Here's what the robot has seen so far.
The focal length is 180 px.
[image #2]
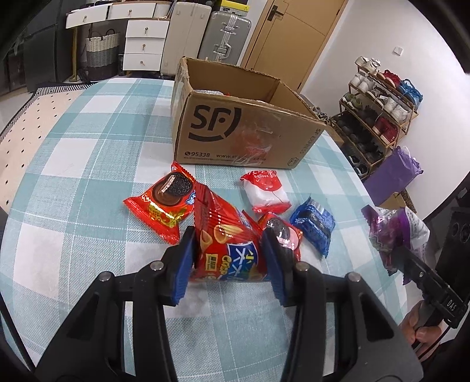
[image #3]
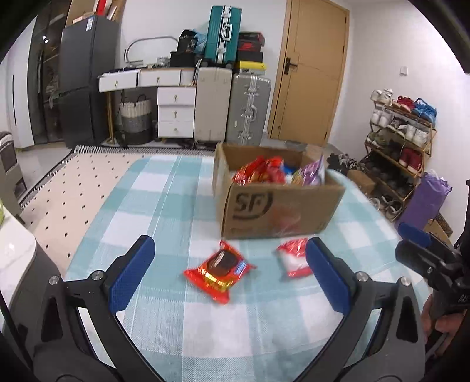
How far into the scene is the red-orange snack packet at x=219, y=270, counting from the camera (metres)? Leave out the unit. 0.269
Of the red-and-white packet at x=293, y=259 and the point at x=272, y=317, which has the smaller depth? point at x=272, y=317
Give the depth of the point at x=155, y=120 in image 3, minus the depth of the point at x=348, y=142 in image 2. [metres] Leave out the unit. 0.335
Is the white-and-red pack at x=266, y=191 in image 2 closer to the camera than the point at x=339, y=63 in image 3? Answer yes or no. Yes.
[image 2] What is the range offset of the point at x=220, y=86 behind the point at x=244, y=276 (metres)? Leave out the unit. 0.225
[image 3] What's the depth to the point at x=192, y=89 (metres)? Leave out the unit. 1.634
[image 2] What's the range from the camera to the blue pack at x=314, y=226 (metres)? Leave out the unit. 0.238
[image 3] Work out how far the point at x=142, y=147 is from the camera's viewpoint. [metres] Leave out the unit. 1.979
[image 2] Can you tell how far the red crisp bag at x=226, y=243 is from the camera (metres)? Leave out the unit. 0.102
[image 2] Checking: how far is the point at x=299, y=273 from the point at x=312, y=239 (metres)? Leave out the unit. 0.196
